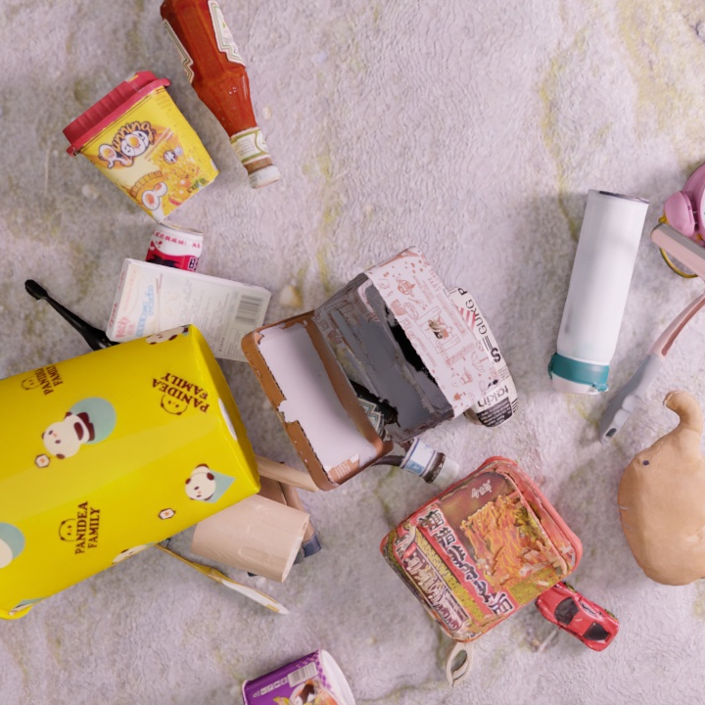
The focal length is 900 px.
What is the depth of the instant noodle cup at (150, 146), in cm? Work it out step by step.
Edge pixels: (103, 97), (184, 202)
Actual size across the view ≈ 13.8 cm
Apparent size = sqrt((184 - 103)^2 + (202 - 97)^2) = 133 px
Distance from the camera = focal length * actual size / apparent size = 900 * 13.8 / 133 = 93.4 cm
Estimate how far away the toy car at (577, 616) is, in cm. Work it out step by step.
Edge pixels: (542, 592), (612, 640)
Actual size across the view ≈ 10.1 cm
Apparent size = sqrt((612 - 542)^2 + (640 - 592)^2) = 85 px
Distance from the camera = focal length * actual size / apparent size = 900 * 10.1 / 85 = 106.9 cm
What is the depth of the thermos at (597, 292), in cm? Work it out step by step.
Edge pixels: (619, 193), (574, 393)
Actual size across the view ≈ 22.5 cm
Apparent size = sqrt((619 - 574)^2 + (393 - 193)^2) = 205 px
Distance from the camera = focal length * actual size / apparent size = 900 * 22.5 / 205 = 98.8 cm
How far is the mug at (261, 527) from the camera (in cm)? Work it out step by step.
Edge pixels: (197, 524), (296, 557)
Actual size across the view ≈ 11.5 cm
Apparent size = sqrt((296 - 197)^2 + (557 - 524)^2) = 104 px
Distance from the camera = focal length * actual size / apparent size = 900 * 11.5 / 104 = 99.5 cm
